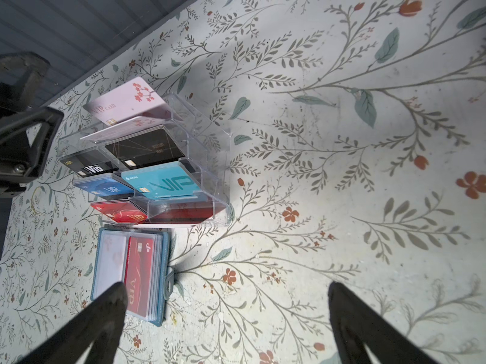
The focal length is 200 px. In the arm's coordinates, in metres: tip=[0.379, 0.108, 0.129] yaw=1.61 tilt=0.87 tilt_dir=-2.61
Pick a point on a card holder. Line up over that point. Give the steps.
Card holder: at (165, 252)
Going straight down, the gripper lands at: (287, 265)
Gap right in the picture ≈ -0.151 m
Gap up in the picture ≈ 0.008 m
Picture right, in the arm's axes = (cos(yaw), sin(yaw)) = (cos(1.61), sin(1.61)) = (-0.039, 0.999)
Picture up, in the arm's axes = (-sin(yaw), cos(yaw)) = (-0.999, -0.039)
Move = gap right · picture right + gap up · picture up = -0.151 · (-0.039, 0.999) + 0.008 · (-0.999, -0.039) = (-0.002, -0.151) m
Target = tip + move = (0.379, 0.108) + (-0.002, -0.151) = (0.377, -0.043) m
Distance to move = √((-0.002)² + (-0.151)²) = 0.151 m
Lined up to begin with (within 0.02 m)? 0.151 ≥ 0.02, so no
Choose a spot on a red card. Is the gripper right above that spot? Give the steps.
Red card: at (139, 273)
Going straight down, the gripper lands at: (287, 265)
Gap right in the picture ≈ -0.189 m
Gap up in the picture ≈ -0.018 m
Picture right, in the arm's axes = (cos(yaw), sin(yaw)) = (cos(1.61), sin(1.61)) = (-0.039, 0.999)
Picture up, in the arm's axes = (-sin(yaw), cos(yaw)) = (-0.999, -0.039)
Move = gap right · picture right + gap up · picture up = -0.189 · (-0.039, 0.999) + (-0.018) · (-0.999, -0.039) = (0.025, -0.188) m
Target = tip + move = (0.379, 0.108) + (0.025, -0.188) = (0.404, -0.080) m
Distance to move = √(0.025² + (-0.188)²) = 0.190 m
Lined up (within 0.02 m)? 0.190 ≥ 0.02, so no
